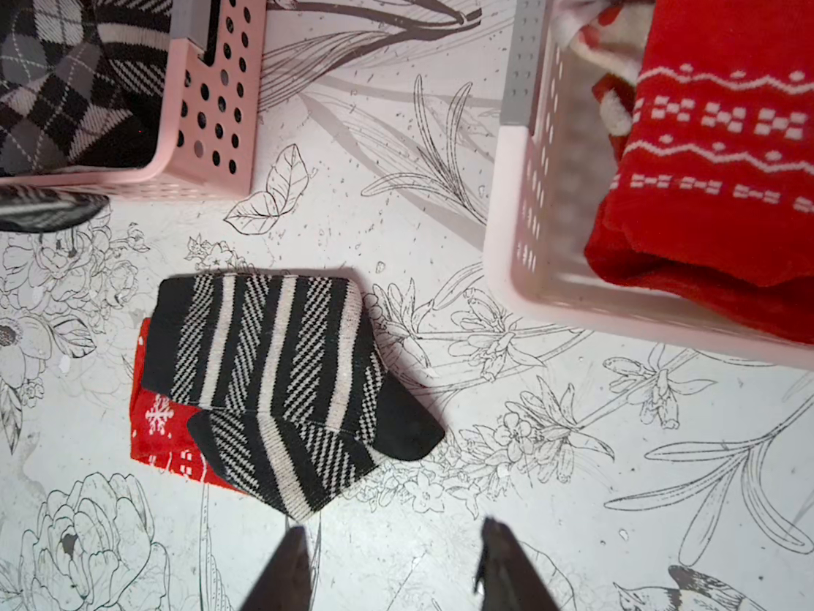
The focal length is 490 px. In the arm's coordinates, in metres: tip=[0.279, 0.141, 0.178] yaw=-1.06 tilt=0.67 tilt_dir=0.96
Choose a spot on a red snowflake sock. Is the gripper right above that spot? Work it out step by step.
Red snowflake sock: at (162, 421)
Where the gripper would land: (505, 424)
Gap right in the picture ≈ -0.207 m
Gap up in the picture ≈ -0.007 m
Picture right, in the arm's axes = (cos(yaw), sin(yaw)) = (cos(-1.06), sin(-1.06)) = (0.489, -0.872)
Picture up, in the arm's axes = (-sin(yaw), cos(yaw)) = (0.872, 0.489)
Move = gap right × picture right + gap up × picture up = -0.207 × (0.489, -0.872) + (-0.007) × (0.872, 0.489) = (-0.107, 0.177) m
New position = tip + move = (0.279, 0.141) + (-0.107, 0.177) = (0.172, 0.318) m
Length of the move = √((-0.107)² + 0.177²) = 0.207 m
Lined up (within 0.02 m)? 0.207 ≥ 0.02, so no
